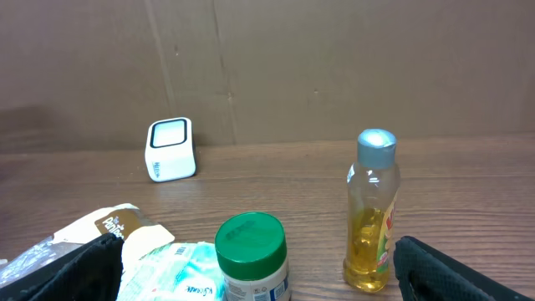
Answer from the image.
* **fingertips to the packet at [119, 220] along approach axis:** 223 millimeters
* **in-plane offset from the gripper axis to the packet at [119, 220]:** Left 201 millimeters and down 171 millimeters
